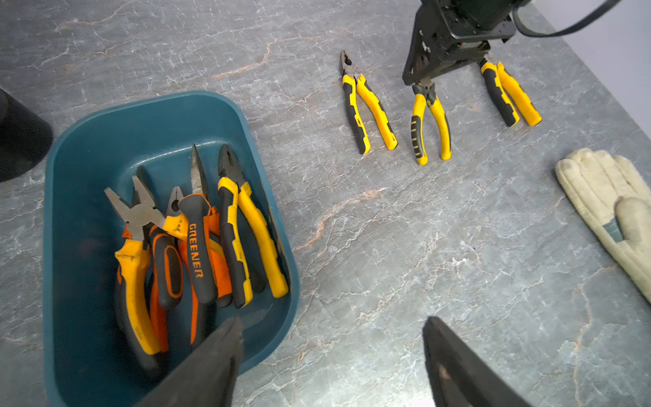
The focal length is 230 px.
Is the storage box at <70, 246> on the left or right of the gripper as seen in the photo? left
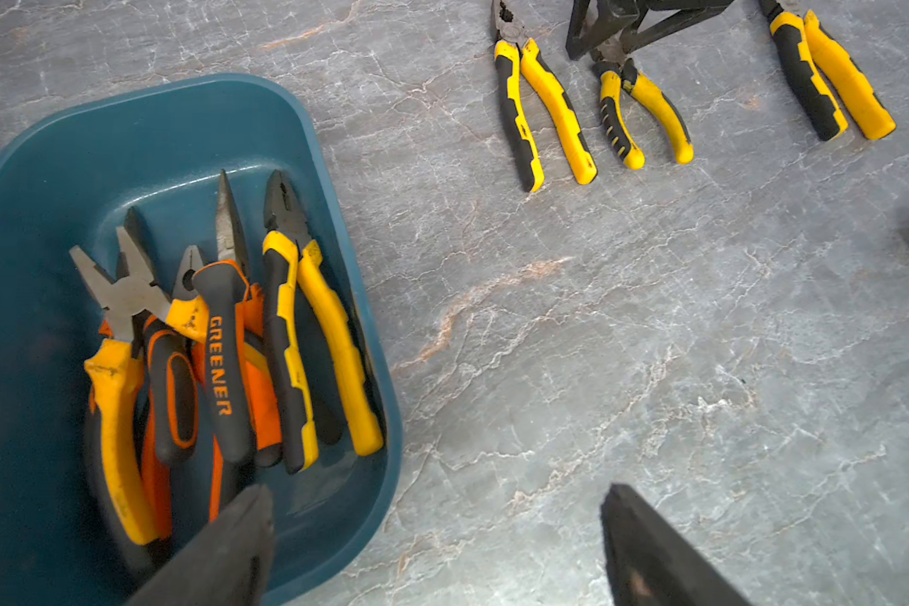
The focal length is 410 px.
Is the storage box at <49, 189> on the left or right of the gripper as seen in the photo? left
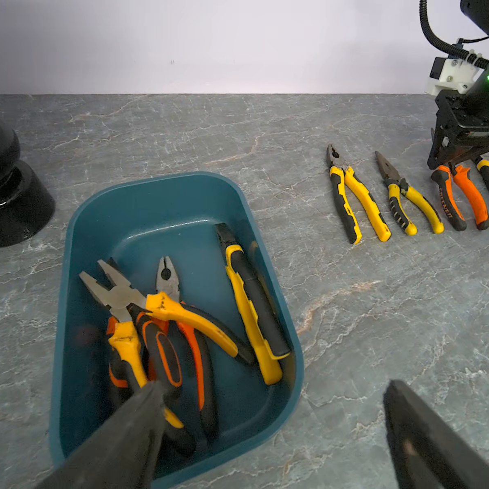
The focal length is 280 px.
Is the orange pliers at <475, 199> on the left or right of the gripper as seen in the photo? right
